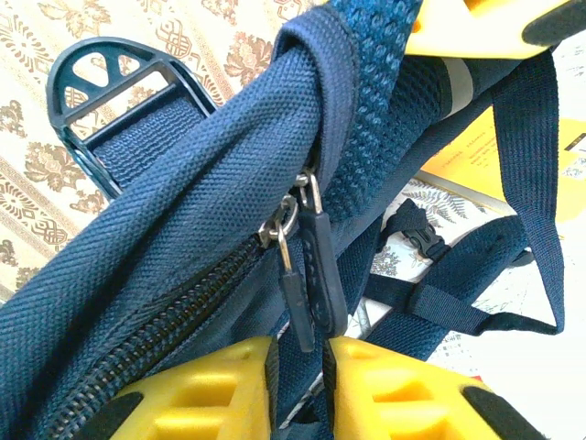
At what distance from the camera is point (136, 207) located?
0.060m

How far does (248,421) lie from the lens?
5.5 centimetres

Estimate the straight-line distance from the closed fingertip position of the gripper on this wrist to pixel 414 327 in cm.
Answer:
20.6

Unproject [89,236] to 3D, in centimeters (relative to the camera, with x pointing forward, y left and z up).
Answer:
(6.0, 3.5, -0.3)

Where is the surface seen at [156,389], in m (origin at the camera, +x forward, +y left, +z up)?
(0.065, 0.026, -0.031)

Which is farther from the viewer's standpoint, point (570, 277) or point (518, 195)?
point (570, 277)

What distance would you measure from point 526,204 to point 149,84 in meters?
0.418

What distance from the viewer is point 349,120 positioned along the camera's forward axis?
77 millimetres

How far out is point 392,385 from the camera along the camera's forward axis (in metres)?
0.071

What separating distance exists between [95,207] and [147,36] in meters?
0.238

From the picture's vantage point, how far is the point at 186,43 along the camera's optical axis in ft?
1.380

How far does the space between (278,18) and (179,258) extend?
449 millimetres

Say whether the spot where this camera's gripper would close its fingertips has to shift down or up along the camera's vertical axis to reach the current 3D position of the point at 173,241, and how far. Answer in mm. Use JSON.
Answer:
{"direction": "up", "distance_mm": 30}

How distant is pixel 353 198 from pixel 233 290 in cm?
4.3

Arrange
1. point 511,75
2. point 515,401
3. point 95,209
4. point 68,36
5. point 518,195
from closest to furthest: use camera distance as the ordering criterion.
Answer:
point 511,75 → point 518,195 → point 515,401 → point 68,36 → point 95,209

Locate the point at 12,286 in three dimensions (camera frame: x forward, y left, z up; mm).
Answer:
(516, 415, -96)

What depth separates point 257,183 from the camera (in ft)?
0.224

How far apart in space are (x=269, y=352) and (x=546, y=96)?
15.4 centimetres

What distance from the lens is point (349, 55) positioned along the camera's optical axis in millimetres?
66

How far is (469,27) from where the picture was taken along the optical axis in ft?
0.218

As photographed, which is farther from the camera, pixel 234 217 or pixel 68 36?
pixel 68 36

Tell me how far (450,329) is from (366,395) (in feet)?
0.749

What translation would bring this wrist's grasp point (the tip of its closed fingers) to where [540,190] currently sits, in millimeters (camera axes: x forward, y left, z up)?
(73, -114, 49)

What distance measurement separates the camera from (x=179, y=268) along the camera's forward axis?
6.9 cm

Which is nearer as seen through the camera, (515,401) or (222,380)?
(222,380)

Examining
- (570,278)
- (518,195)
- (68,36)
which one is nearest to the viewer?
(518,195)

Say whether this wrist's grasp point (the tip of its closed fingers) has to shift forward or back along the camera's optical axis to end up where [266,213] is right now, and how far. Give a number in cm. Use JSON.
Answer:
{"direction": "back", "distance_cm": 1.9}
